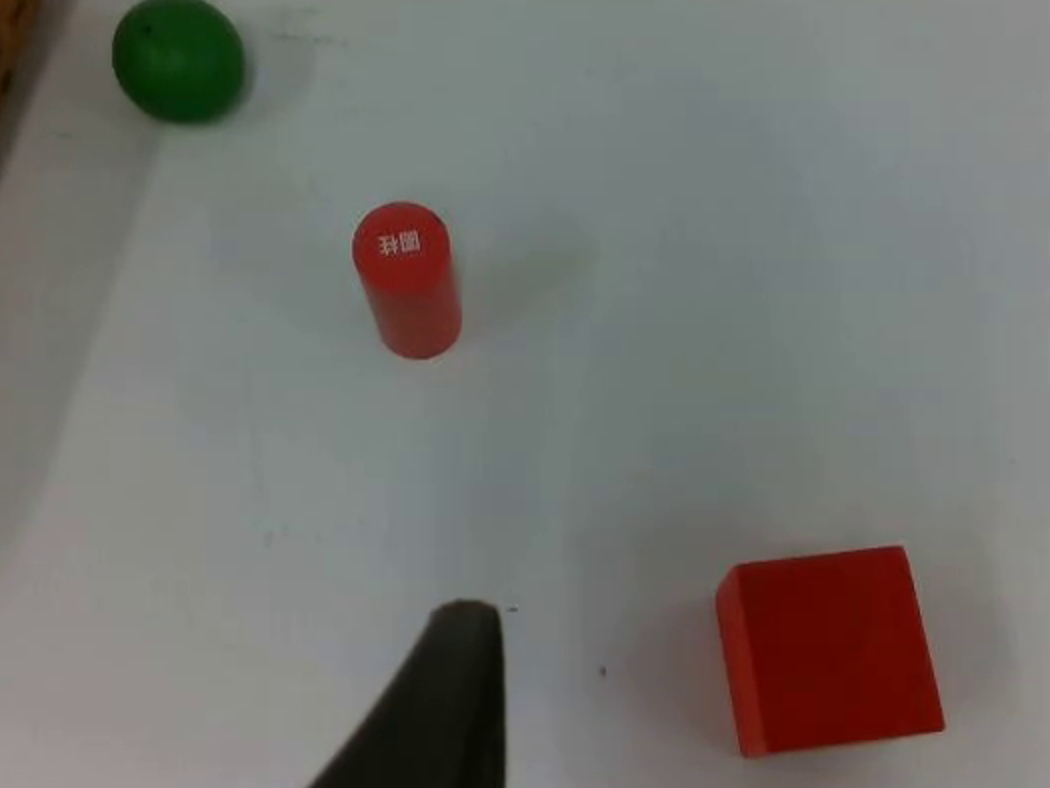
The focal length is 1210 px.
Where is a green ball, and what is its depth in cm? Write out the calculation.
Pixel: (179, 57)
Opposite edges: (113, 59), (247, 59)
Apparent size = 247 - 113 = 134 px
Physical size ≈ 4.5 cm
Depth = focal length · physical size / apparent size = 1210 · 4.5 / 134 = 40.6 cm
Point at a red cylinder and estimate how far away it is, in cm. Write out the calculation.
Pixel: (407, 281)
Opposite edges: (366, 291), (452, 270)
Apparent size = √((452 - 366)² + (291 - 270)²) = 89 px
Physical size ≈ 2.6 cm
Depth = focal length · physical size / apparent size = 1210 · 2.6 / 89 = 35.3 cm
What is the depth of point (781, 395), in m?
0.406
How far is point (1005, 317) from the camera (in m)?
0.416
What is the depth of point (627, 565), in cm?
38.6
